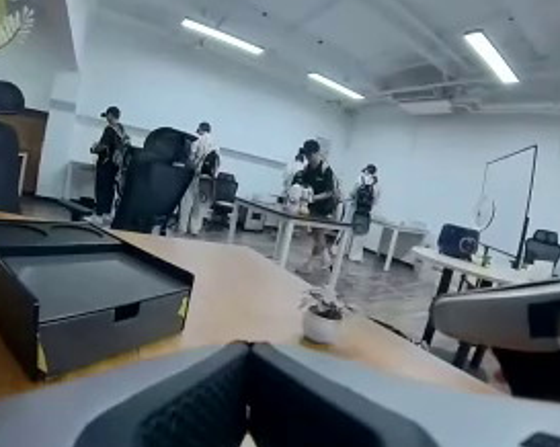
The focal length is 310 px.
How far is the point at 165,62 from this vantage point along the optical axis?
4578 millimetres

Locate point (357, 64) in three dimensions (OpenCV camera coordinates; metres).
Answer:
(1.471, -2.852, 5.171)

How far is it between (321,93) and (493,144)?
3358 mm

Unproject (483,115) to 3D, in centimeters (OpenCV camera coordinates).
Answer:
(352.8, -176.5, 472.5)

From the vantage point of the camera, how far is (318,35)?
439.9 centimetres

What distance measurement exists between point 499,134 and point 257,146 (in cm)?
419.4

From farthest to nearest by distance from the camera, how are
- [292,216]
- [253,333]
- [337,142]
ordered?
[337,142] → [292,216] → [253,333]

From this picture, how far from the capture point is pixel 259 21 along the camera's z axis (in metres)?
4.180

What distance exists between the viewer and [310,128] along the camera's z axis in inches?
240.23

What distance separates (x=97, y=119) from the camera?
420.6 centimetres

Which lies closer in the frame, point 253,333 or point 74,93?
point 253,333

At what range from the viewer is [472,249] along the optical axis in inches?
80.54

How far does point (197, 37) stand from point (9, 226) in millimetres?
5397

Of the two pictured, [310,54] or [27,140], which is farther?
[310,54]

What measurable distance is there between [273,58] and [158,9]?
2.280m

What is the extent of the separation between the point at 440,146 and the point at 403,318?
12.030 ft

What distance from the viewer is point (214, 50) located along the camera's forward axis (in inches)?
194.09

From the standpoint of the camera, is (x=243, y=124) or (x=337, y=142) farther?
(x=337, y=142)

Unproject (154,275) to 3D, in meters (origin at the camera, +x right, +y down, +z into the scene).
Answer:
(-0.164, 0.072, 0.388)

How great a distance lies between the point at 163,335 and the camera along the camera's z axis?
0.349m

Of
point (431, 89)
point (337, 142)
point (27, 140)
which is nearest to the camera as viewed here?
point (27, 140)

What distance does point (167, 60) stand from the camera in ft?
15.059

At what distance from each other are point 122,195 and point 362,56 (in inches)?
193.55
